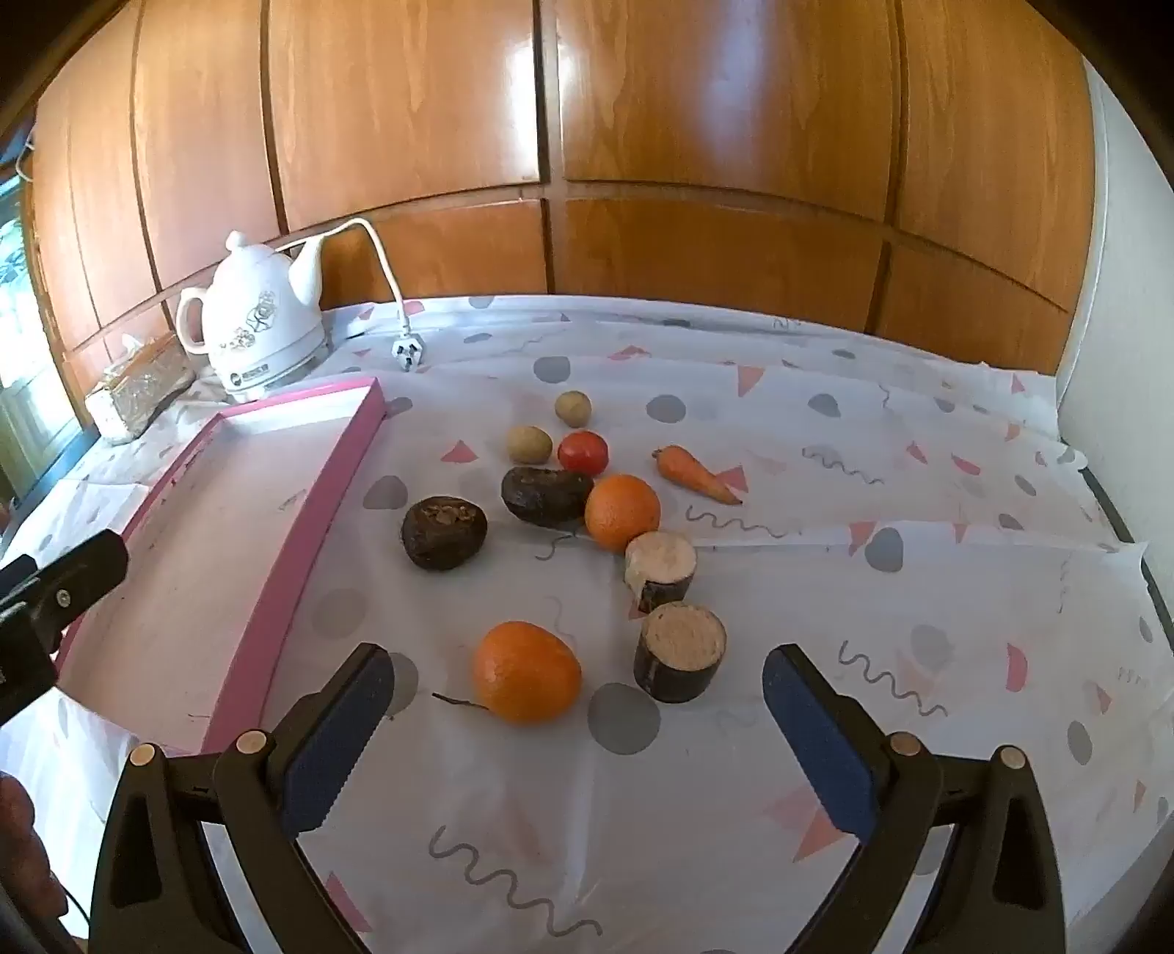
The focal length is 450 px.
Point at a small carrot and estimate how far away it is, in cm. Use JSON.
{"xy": [679, 465], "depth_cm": 26.8}
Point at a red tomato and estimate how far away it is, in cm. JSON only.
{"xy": [580, 452], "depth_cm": 26.9}
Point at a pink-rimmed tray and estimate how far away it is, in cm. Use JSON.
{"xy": [205, 671], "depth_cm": 16.6}
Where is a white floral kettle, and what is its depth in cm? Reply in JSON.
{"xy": [263, 319], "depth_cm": 36.4}
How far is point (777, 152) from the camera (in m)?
0.320
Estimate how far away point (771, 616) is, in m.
0.198
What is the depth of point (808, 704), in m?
0.078
